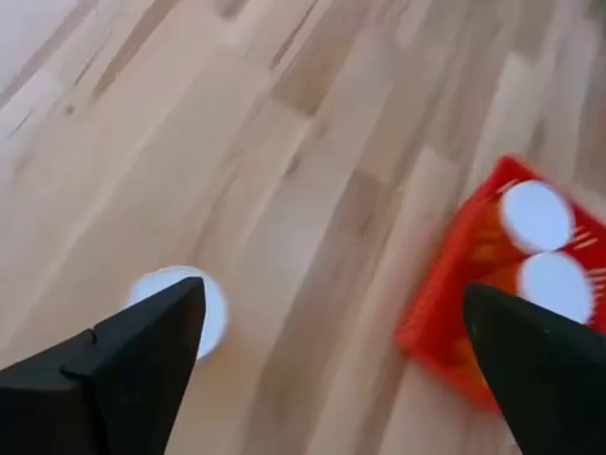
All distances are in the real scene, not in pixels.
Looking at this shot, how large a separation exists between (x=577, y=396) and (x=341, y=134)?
266 millimetres

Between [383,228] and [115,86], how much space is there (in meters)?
0.212

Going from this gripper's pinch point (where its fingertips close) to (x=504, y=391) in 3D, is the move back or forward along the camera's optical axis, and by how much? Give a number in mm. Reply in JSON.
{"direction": "back", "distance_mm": 21}

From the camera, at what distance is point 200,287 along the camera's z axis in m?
0.102

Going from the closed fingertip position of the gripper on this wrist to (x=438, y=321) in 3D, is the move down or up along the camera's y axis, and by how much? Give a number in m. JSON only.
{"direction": "down", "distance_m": 0.033}

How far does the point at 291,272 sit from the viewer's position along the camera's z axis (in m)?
0.272

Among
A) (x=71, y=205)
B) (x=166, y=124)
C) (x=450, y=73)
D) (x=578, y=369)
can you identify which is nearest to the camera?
(x=578, y=369)

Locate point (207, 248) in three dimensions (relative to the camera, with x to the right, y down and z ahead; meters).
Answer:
(-0.061, 0.014, 0.264)

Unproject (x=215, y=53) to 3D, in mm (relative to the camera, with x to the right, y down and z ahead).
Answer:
(-66, -131, 309)

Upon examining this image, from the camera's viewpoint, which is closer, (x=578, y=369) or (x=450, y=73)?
(x=578, y=369)

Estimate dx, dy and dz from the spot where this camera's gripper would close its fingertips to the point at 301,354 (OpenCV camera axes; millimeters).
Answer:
(-11, 60, 148)

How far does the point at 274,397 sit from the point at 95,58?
257 mm

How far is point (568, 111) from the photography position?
1.249ft

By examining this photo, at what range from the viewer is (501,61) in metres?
0.380

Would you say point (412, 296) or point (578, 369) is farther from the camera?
point (412, 296)

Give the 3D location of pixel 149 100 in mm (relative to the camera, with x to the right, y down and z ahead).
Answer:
(-107, -88, 285)

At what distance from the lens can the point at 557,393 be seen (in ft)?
0.239

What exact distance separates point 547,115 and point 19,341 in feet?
1.448

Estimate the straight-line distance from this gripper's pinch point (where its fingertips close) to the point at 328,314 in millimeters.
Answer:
165

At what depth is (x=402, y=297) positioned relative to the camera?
285 millimetres

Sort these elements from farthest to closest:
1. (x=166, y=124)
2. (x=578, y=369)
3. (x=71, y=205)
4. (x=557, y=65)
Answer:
(x=557, y=65)
(x=166, y=124)
(x=71, y=205)
(x=578, y=369)

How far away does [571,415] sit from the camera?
70mm

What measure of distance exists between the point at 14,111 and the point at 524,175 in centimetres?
33.3

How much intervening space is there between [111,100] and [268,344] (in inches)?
7.65

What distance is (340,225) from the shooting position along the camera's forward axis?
291 mm

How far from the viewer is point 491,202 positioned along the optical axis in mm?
260

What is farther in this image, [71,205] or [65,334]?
[71,205]
